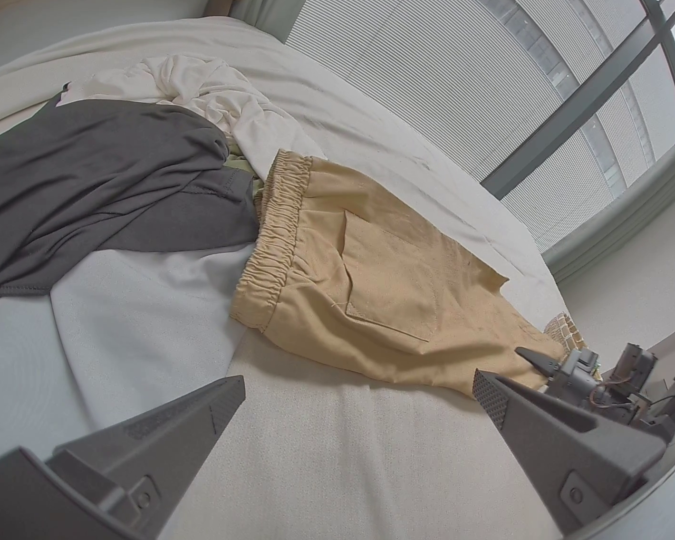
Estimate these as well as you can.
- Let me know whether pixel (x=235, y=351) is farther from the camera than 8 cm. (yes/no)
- yes
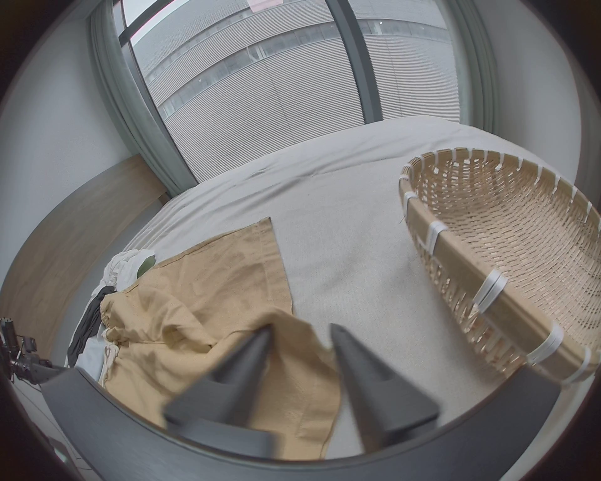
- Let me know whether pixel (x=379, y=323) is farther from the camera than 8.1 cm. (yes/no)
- yes
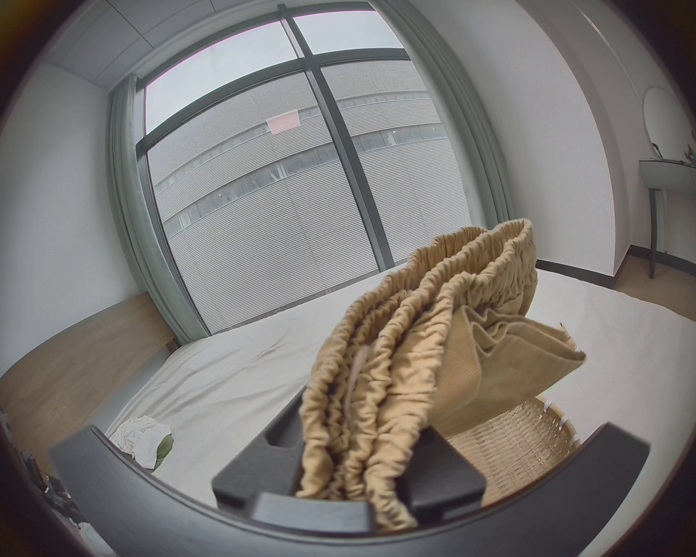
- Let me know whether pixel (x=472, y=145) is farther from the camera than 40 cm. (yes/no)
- yes
